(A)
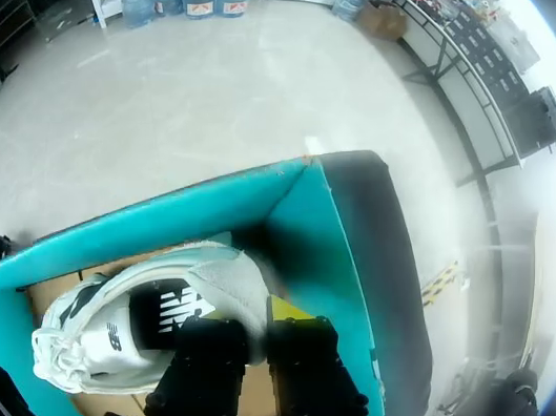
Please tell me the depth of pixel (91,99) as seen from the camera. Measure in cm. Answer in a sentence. Relative to the camera, pixel (91,99) sits at a depth of 94.3 centimetres.
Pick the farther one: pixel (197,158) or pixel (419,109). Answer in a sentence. Between pixel (197,158) and pixel (419,109), the more distant from the lens is pixel (419,109).
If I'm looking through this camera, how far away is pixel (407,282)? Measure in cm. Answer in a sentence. From where the picture was taken, pixel (407,282) is about 29.2 centimetres away.
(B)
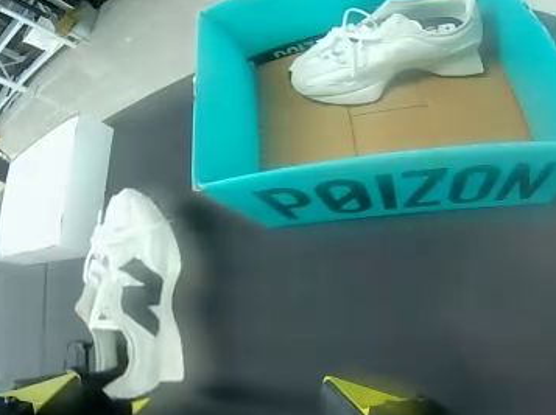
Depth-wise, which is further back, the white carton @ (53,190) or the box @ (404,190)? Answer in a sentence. Depth comparison of the white carton @ (53,190) and the box @ (404,190): the farther is the white carton.
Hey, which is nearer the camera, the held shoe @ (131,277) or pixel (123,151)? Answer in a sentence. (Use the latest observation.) Of the held shoe @ (131,277) and pixel (123,151), the one in front from the camera's view is the held shoe @ (131,277).
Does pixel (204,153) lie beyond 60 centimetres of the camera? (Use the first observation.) Yes.
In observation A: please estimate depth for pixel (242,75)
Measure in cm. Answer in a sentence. From where the picture was taken, pixel (242,75) is about 121.8 centimetres away.
